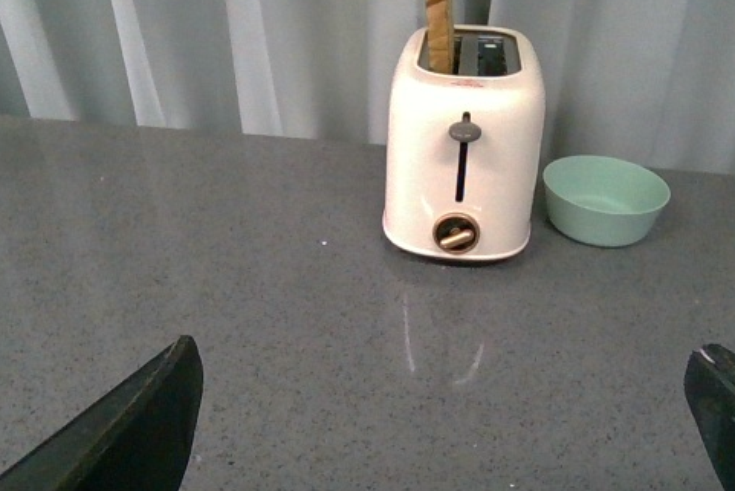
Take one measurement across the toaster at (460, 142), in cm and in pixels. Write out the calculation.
Real span ≈ 12.2 cm
Opposite edges: (388, 137), (539, 148)
Span in the image = √((539 - 388)² + (148 - 137)²) = 151 px
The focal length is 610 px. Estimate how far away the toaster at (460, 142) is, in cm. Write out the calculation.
Distance = focal length × real span / span in the image = 610 × 12.2 / 151 = 49.3 cm
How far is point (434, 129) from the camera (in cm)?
47.2
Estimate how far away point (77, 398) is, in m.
0.413
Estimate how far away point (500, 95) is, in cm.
46.3
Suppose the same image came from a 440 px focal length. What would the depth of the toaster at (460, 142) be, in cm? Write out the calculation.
Distance = focal length × real span / span in the image = 440 × 12.2 / 151 = 35.5 cm
